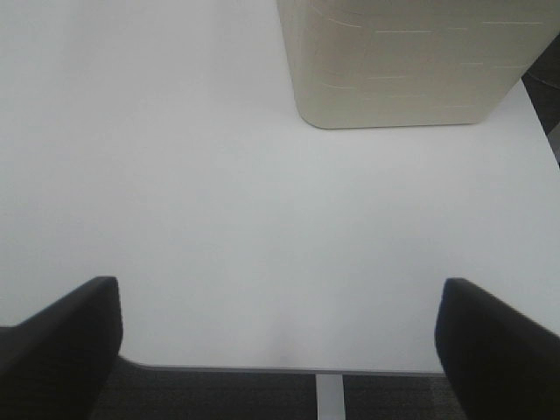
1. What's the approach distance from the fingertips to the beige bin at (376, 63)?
28.7 cm.
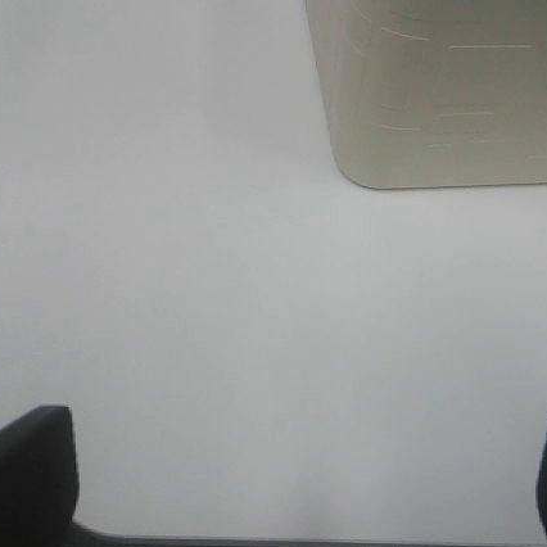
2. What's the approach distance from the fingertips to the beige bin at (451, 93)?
28.7 cm.
